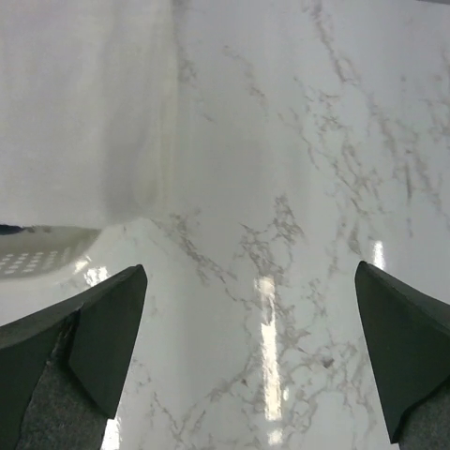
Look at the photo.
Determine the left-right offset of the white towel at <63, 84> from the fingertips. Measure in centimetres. 11.6 centimeters to the left
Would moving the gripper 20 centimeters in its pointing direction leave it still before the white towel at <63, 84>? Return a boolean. false
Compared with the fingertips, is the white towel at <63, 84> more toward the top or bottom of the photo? top
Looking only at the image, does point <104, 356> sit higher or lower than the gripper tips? lower
